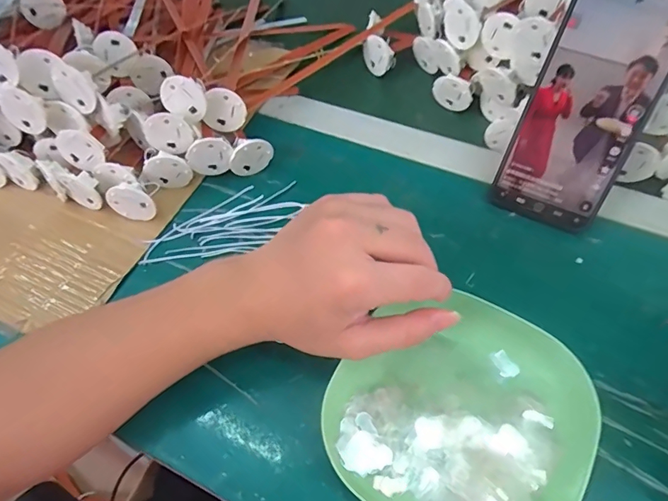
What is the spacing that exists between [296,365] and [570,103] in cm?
27.0

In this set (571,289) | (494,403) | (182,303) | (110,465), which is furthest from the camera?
(110,465)

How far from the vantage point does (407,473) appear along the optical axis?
27.1 centimetres

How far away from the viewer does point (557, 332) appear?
1.074ft

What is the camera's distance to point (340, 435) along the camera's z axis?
0.276 m

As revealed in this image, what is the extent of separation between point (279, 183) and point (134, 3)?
0.309 meters

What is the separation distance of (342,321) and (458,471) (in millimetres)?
116

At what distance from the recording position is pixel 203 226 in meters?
0.373

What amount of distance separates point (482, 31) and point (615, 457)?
335 millimetres

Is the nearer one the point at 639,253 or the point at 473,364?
the point at 473,364

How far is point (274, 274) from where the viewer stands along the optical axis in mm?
242

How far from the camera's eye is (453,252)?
35.4 centimetres

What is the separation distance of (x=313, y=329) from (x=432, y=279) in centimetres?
6.9

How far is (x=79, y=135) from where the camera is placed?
1.113ft

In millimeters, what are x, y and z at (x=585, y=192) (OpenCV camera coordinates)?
(186, -43, 348)

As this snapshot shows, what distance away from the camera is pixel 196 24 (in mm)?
479

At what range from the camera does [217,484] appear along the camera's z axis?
274 millimetres

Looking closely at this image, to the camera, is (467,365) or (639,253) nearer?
(467,365)

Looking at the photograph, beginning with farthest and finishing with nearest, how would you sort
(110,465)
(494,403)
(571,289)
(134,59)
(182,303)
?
(110,465) → (134,59) → (571,289) → (494,403) → (182,303)

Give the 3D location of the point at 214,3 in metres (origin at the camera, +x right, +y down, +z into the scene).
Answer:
(-0.146, -0.301, 0.554)

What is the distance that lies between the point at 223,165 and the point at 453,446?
0.271 m

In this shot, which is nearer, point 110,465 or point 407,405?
point 407,405

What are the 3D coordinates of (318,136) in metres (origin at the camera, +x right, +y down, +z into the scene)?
(-0.015, -0.103, 0.415)
